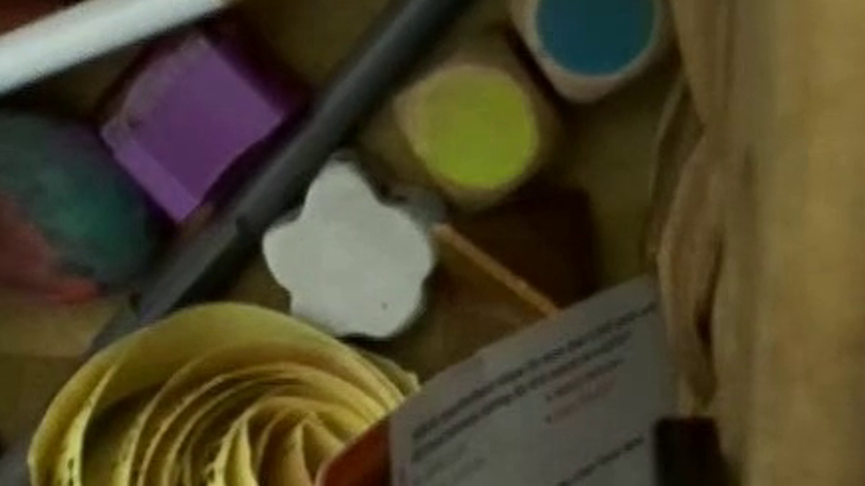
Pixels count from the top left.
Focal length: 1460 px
Operator: For a person standing where the camera is and facing the same way, which hand, right or left, is nearer to the yellow tape measure?
Robot: left
Operator: Which is nearer to bumping into the top border of the picture: the yellow tape measure or the purple sharpener?
Robot: the purple sharpener
